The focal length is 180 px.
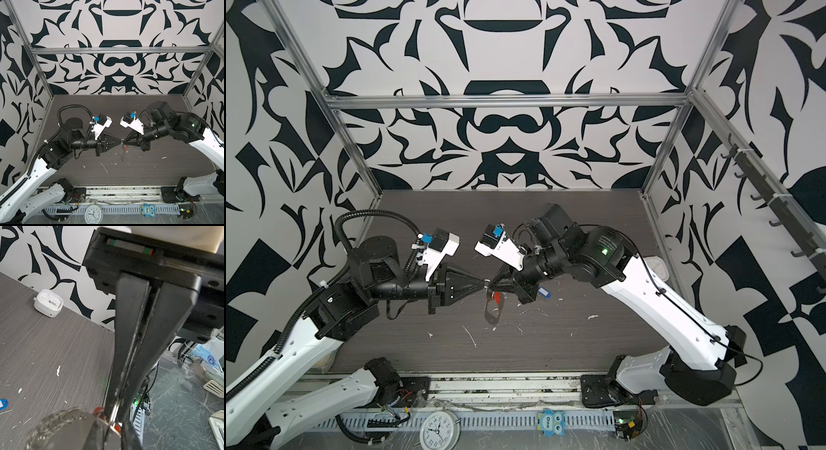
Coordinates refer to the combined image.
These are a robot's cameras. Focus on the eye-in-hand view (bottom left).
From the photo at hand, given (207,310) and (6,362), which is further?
(6,362)

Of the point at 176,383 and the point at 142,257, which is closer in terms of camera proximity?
the point at 142,257

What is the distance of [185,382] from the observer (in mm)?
755

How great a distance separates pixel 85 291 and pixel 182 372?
1.724ft

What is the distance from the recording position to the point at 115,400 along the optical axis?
0.348ft

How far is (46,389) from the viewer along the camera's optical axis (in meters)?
0.48

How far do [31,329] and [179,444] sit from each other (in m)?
0.56

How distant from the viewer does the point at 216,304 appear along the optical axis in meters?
0.12

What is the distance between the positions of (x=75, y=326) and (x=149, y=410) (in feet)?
1.24

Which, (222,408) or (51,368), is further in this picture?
(222,408)

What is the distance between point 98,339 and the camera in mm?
702

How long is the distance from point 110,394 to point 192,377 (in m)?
0.78

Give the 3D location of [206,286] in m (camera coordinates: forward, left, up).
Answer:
(0.111, -0.058, 0.030)

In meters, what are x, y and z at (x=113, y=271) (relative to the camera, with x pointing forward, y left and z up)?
(0.112, -0.001, 0.039)

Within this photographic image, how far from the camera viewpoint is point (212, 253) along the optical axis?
4.09 inches

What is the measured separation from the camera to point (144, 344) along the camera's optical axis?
0.10m

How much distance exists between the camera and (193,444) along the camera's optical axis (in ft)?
1.88

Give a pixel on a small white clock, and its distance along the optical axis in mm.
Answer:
(49,303), 660 mm

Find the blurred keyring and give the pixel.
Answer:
[57,424]
